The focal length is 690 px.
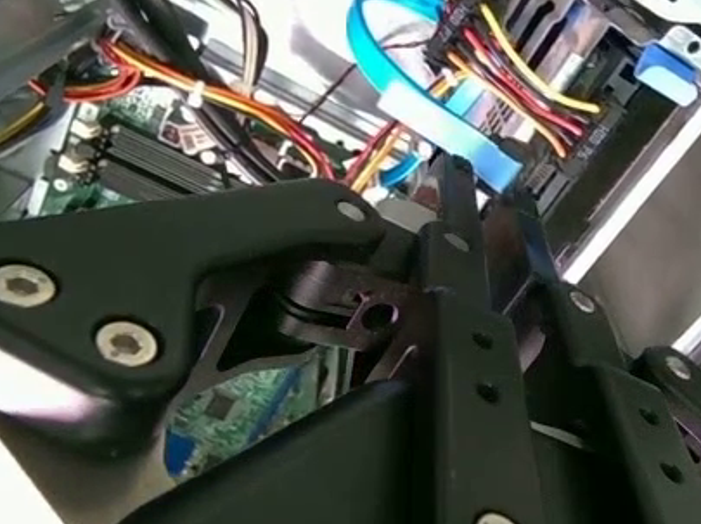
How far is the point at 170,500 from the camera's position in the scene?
6.6cm

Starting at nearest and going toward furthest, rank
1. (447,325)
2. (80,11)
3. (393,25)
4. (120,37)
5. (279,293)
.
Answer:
(447,325) < (279,293) < (120,37) < (80,11) < (393,25)

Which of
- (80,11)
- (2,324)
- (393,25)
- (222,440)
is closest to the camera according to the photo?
(2,324)

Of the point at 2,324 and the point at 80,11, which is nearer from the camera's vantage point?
the point at 2,324

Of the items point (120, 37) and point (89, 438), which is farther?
point (120, 37)

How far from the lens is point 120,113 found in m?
0.345

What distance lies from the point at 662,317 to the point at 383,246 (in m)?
0.184

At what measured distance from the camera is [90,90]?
31.0 cm

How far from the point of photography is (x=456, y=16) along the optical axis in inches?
7.12

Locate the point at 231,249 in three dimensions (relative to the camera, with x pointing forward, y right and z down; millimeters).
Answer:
(93, -15, -2)

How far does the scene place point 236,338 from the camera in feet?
0.367

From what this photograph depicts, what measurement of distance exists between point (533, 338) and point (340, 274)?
0.038 meters

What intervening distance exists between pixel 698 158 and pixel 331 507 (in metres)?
0.267

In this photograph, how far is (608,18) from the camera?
0.609 feet

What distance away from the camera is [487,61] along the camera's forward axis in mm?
181

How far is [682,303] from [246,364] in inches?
7.77

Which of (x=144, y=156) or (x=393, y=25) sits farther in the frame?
(x=144, y=156)

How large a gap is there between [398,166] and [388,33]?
76mm

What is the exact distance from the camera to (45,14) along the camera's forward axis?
25.4cm

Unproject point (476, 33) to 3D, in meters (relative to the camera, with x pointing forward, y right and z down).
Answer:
(0.183, 0.034, -0.062)

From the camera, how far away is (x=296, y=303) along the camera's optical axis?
0.113 m

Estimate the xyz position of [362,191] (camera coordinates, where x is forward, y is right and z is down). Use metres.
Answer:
(0.298, 0.006, -0.031)
